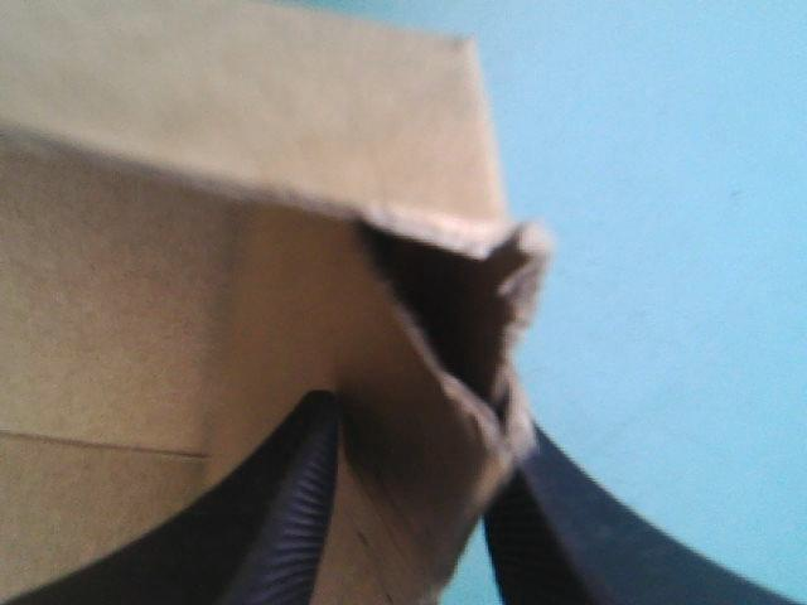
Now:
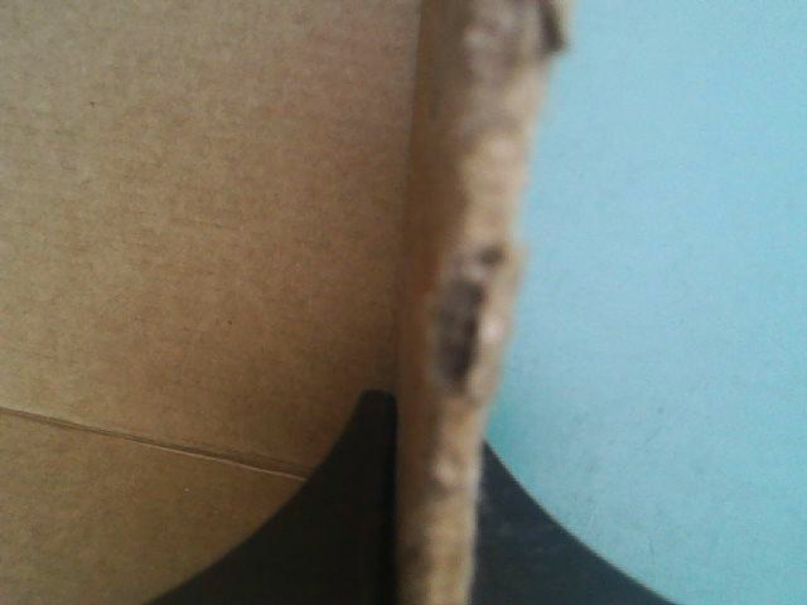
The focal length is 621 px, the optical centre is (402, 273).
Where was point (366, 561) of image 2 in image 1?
on the gripper
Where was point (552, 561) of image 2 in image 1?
on the gripper
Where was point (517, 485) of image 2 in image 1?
on the gripper
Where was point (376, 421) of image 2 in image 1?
on the gripper
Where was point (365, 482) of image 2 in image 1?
on the gripper
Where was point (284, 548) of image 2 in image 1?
on the gripper
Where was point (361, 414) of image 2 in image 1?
on the gripper
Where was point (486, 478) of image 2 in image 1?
on the gripper
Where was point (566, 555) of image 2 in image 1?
on the gripper
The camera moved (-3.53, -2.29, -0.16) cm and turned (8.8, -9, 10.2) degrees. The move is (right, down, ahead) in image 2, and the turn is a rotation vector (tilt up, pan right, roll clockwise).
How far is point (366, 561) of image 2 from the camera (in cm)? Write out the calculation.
Same point in image 1: it moves with the camera, so can't triangulate
Depth ≈ 6.7 cm
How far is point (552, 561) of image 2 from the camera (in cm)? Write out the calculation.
Same point in image 1: it moves with the camera, so can't triangulate
Depth ≈ 6.7 cm
